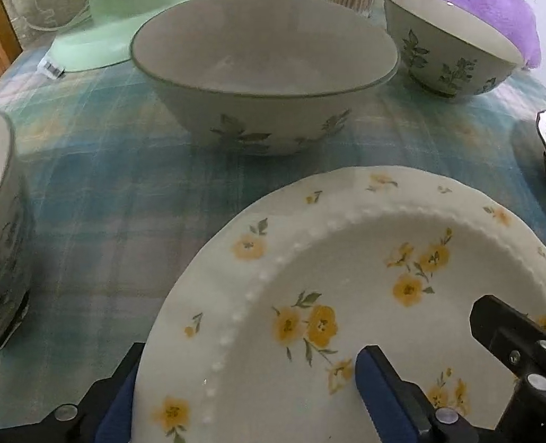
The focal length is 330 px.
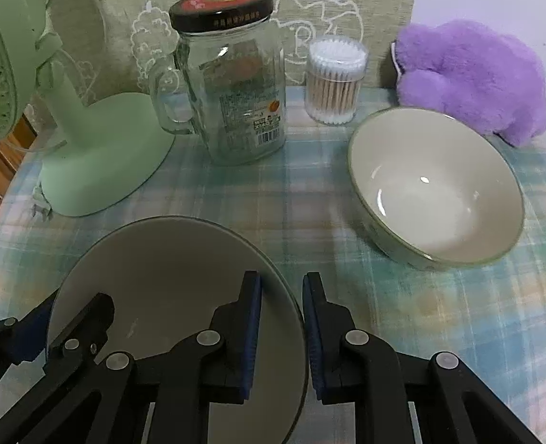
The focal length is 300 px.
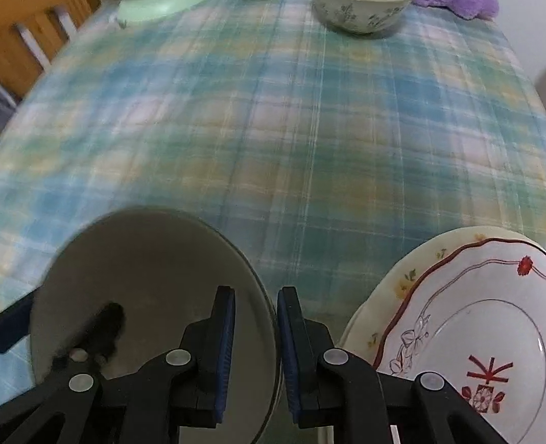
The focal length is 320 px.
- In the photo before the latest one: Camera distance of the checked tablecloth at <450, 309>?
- 7.0 inches
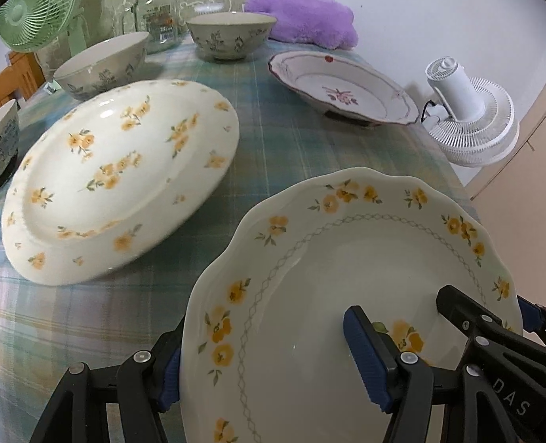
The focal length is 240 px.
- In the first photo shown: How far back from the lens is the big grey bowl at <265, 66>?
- 7.1 inches
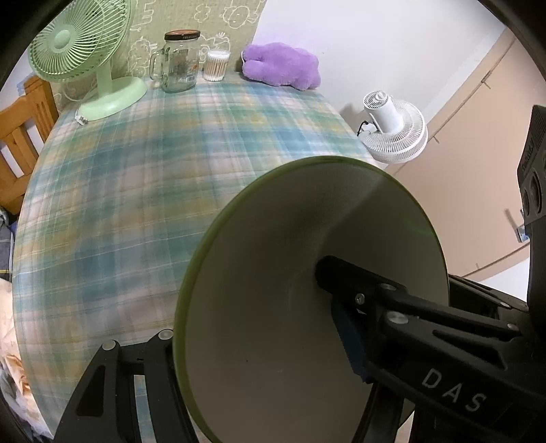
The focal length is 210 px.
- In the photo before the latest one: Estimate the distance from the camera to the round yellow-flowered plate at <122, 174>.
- 6.2 inches
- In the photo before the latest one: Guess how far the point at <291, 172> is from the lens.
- 7.1 inches
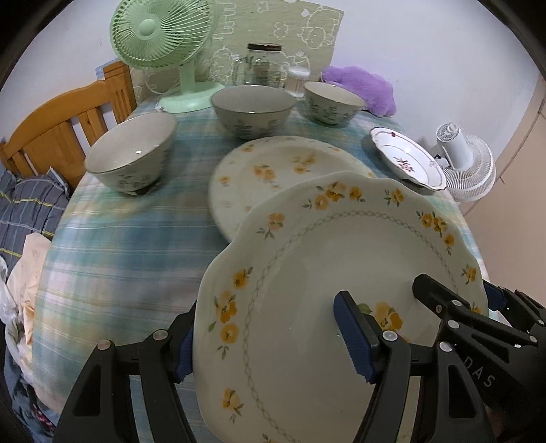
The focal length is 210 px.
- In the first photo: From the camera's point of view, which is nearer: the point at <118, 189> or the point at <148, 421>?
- the point at <148, 421>
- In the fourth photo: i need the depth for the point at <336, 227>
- 5.2 inches
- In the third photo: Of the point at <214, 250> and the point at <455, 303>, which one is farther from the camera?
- the point at <455, 303>
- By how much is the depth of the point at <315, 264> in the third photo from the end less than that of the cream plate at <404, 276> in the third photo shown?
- 1.5 inches
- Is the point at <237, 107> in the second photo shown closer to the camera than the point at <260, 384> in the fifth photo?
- no
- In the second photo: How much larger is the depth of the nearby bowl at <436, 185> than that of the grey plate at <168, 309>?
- 1.9 inches
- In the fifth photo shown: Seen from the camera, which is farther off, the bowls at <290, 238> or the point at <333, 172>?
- the bowls at <290, 238>
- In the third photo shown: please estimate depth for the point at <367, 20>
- 10.7 inches
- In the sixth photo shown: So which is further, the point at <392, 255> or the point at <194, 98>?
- the point at <194, 98>
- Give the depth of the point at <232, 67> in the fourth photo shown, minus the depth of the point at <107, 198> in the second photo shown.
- 1.6 inches
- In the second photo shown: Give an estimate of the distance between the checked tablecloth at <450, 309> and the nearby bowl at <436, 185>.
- 3.7 inches
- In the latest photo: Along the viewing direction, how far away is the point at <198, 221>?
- 8.5 inches
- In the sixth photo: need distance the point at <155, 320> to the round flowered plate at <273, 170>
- 8.4 inches
